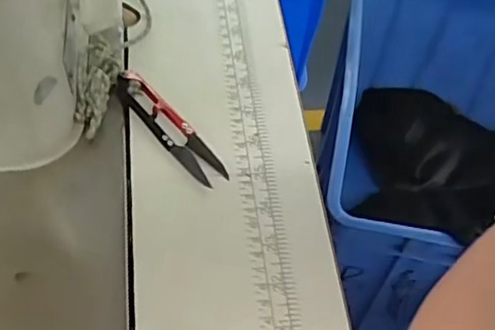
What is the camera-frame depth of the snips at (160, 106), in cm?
39.8
